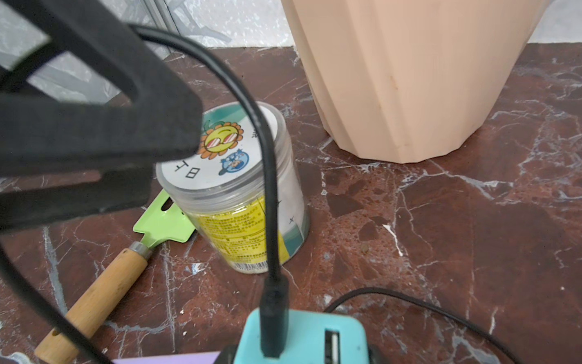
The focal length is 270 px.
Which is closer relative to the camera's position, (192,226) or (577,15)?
(192,226)

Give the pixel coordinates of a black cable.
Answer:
(268,205)

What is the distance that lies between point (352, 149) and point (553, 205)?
0.483 ft

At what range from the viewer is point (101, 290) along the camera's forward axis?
199mm

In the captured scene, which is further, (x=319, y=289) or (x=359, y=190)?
(x=359, y=190)

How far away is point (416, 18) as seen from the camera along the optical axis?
147 millimetres

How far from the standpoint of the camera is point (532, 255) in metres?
0.167

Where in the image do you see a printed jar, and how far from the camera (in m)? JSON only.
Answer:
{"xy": [236, 214], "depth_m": 0.159}

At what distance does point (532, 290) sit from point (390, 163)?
129 mm

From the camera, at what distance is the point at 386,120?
0.666 feet

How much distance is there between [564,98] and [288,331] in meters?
0.320

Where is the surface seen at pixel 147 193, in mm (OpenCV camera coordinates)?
(-50, 4, 98)

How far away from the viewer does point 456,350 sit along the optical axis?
144 mm

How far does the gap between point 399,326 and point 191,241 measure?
0.175m

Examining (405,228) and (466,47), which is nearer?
(466,47)

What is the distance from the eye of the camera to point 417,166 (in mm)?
236

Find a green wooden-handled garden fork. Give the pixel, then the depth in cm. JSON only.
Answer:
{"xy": [101, 299], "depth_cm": 19.6}

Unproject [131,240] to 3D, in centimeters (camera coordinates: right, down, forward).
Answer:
(-14.9, 5.2, 25.9)

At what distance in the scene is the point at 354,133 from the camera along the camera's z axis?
23.1cm

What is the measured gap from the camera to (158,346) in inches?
7.29
